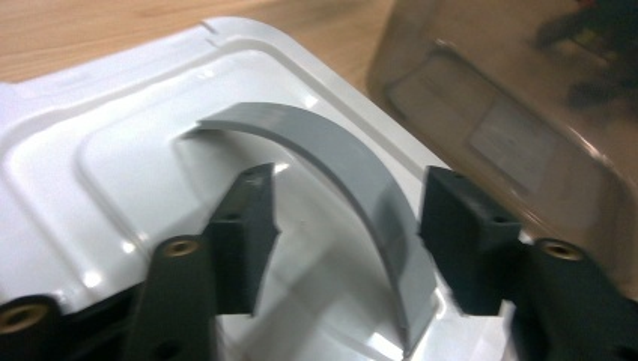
**Give me the range from the camera to the spot at pixel (309, 224). Give it in cm. No need to be exact. Tell me briefly.**
About 15cm from the camera.

**Give me the range from the camera to the spot at pixel (166, 212). Give it in cm. No need to be exact. Tell me briefly.**
About 13cm from the camera.

**Give me the range from the camera to the spot at pixel (185, 175). Give it in cm. No need to be exact. Tell me briefly.**
About 14cm from the camera.

**Give me the range from the camera to the spot at pixel (185, 116). Give it in cm. No need to be exact. Tell me briefly.**
About 16cm from the camera.

